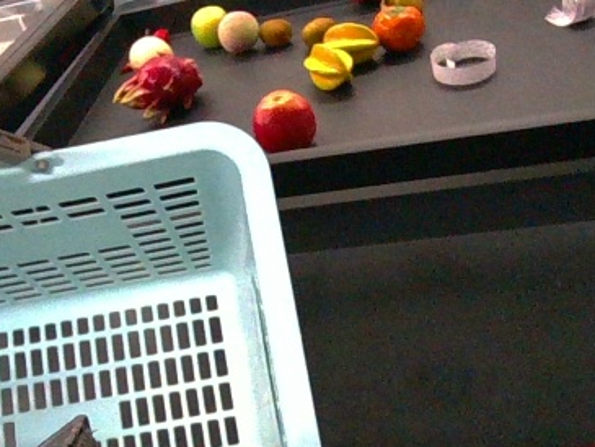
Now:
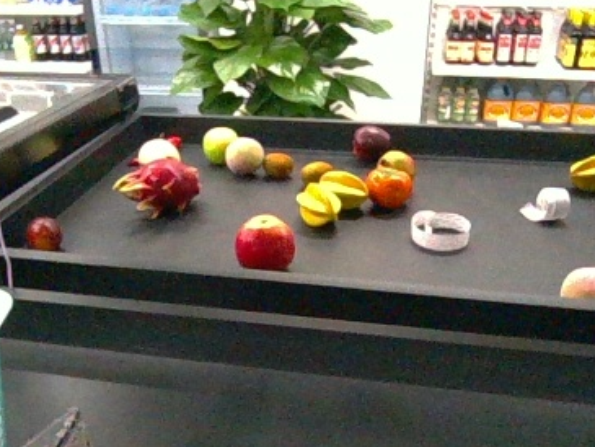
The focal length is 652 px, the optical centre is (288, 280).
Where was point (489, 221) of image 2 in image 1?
[515, 38]
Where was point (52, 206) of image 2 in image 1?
[59, 136]
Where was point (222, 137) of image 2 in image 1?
[210, 17]
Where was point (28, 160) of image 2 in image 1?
[20, 94]
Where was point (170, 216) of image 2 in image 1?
[178, 116]
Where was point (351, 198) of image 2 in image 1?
[361, 50]
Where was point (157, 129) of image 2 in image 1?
[140, 26]
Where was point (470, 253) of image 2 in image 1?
[501, 79]
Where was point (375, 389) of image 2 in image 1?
[432, 247]
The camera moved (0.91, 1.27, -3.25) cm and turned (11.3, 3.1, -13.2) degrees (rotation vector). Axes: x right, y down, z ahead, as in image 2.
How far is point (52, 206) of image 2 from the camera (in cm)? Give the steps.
Same point in image 1: (59, 136)
Lens distortion: small
With the camera's turn undone = (59, 136) rotated by (-11.3, -3.1, 13.2) degrees = (51, 213)
Shift in y = 213 - 206 = 7 px, too small to triangulate
Depth ≈ 123.1 cm
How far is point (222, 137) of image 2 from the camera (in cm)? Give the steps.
Same point in image 1: (210, 17)
Lens distortion: small
With the camera's turn undone = (210, 17) rotated by (-11.3, -3.1, 13.2) degrees = (225, 141)
Shift in y = 141 - 137 = 4 px, too small to triangulate
Depth ≈ 142.1 cm
